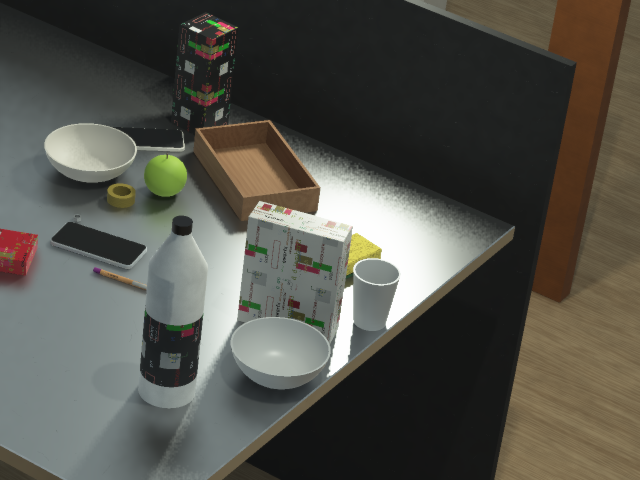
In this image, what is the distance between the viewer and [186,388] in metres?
3.416

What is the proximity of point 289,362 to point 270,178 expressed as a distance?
553 millimetres

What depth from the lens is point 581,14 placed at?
5.004 metres

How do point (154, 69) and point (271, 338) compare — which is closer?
point (271, 338)

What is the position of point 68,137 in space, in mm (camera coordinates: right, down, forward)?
(-447, -182, 3996)

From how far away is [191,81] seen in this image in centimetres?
406.5

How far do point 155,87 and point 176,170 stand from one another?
1.305ft

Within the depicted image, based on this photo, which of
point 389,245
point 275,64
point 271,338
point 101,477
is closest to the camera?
point 101,477

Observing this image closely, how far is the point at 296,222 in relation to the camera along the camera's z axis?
3.528 metres

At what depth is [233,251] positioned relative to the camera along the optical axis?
3804mm

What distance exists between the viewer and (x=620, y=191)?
19.172 feet

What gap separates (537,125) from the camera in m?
3.966

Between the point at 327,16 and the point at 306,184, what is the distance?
1.172 feet

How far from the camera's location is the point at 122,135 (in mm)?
3994

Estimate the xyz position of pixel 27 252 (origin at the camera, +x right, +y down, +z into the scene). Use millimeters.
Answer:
(-479, 20, 3683)

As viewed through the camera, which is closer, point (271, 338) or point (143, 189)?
point (271, 338)

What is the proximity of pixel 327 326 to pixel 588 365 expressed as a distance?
1703mm
